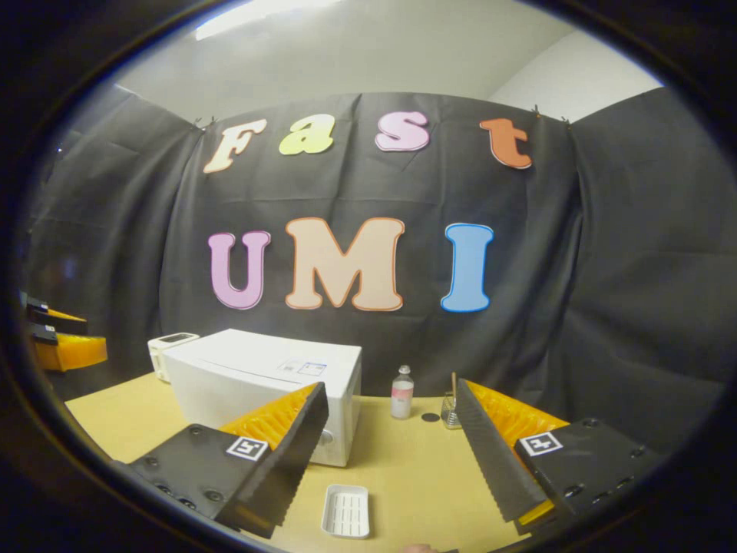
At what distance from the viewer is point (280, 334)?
0.795 m

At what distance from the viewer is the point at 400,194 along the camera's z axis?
0.813m

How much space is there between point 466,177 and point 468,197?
0.093 m

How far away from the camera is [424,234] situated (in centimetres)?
79.0

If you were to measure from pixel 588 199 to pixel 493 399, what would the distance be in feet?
3.321

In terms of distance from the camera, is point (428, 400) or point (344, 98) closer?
point (428, 400)

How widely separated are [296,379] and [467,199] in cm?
79.9

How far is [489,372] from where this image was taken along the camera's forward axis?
757 millimetres

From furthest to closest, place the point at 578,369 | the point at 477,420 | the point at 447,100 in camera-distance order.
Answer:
the point at 447,100 → the point at 578,369 → the point at 477,420

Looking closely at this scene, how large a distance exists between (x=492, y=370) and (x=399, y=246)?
0.609m

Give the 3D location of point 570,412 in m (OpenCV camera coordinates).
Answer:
(0.712, 0.557, 0.521)

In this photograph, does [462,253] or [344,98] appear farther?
[344,98]

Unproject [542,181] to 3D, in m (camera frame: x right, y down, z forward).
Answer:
(0.669, -0.433, 0.723)

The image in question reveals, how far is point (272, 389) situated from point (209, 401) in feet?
0.658

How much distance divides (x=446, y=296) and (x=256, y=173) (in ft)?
3.063

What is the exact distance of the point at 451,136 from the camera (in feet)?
2.611

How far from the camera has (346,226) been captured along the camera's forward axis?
2.699ft

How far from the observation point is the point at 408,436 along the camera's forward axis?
526mm

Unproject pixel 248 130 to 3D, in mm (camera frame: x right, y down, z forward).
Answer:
(-627, -830, 929)

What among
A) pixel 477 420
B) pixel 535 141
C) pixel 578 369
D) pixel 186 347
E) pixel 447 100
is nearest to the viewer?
pixel 477 420

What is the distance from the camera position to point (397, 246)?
798 mm

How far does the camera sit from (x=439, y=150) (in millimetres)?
805

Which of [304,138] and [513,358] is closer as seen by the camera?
[513,358]
